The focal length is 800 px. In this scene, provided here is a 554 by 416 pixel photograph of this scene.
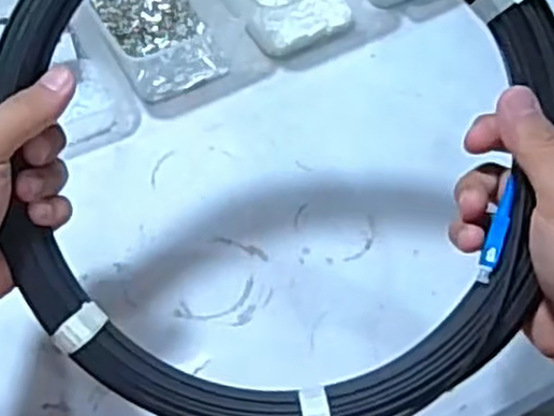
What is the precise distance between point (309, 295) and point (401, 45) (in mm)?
258

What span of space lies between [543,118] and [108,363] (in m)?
0.231

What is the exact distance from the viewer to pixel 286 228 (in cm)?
59.1

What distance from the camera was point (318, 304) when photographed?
55.8 centimetres

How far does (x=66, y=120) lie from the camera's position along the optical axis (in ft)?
2.088

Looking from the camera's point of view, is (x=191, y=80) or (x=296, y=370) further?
(x=191, y=80)

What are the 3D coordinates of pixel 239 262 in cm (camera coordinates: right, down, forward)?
(-2.7, 3.9, 57.4)

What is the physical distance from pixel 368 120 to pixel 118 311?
0.254m

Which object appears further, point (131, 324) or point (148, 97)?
point (148, 97)

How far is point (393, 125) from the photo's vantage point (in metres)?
0.649

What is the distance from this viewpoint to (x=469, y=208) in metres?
0.397

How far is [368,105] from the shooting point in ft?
2.175

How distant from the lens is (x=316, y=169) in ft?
2.052

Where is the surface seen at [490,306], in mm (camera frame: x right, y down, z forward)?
(98, 45, 382)

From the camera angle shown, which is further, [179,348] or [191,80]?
[191,80]

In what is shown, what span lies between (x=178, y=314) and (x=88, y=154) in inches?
6.46

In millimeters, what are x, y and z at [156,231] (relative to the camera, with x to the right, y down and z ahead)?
(-90, 17, 588)

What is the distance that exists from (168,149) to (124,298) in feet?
0.446

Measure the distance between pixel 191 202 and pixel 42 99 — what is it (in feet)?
0.805

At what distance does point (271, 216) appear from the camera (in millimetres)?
596

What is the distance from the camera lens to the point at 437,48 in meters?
0.692
